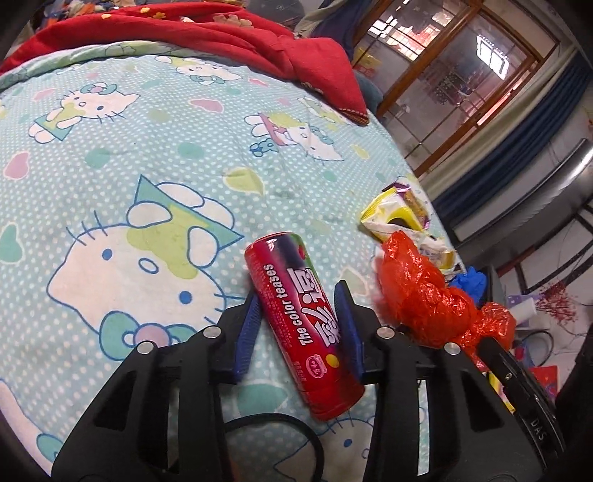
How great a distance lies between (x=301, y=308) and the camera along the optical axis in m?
0.098

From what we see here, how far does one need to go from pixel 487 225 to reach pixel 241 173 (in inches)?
78.75

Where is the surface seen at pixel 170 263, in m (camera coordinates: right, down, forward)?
(-0.065, 0.014, 0.105)

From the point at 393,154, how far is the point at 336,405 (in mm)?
401

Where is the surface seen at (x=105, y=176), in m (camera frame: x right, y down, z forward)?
(-0.123, -0.038, 0.105)

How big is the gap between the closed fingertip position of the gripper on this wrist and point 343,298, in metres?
0.034

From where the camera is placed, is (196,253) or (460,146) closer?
(196,253)

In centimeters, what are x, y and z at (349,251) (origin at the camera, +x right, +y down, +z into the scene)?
(4.2, 1.2, 17.8)

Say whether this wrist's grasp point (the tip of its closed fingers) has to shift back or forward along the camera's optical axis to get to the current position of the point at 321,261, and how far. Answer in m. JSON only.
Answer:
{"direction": "forward", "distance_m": 0.026}

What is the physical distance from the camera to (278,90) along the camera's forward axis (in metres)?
0.297

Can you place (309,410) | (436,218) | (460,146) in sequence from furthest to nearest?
(460,146), (436,218), (309,410)

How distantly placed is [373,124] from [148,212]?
45.1 cm

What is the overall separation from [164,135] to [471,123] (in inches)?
94.41

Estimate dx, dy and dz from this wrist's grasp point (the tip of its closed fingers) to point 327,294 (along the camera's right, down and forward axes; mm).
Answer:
(21, 4, 16)

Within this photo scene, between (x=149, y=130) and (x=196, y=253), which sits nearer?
(x=196, y=253)

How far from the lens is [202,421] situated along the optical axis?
0.133ft

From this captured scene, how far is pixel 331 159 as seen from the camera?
245 mm

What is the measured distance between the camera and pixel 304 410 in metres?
0.095

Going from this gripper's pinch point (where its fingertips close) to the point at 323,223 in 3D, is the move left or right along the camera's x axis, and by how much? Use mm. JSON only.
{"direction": "right", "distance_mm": 22}

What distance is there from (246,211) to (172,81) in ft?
0.650

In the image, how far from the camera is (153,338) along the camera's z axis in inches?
3.22

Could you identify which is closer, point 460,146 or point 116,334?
point 116,334

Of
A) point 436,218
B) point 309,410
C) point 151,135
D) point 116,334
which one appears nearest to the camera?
point 116,334

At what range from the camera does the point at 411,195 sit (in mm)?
265

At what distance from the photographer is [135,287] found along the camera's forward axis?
0.291 ft

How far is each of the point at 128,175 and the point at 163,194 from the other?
1.21 inches

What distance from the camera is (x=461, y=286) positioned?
196 millimetres
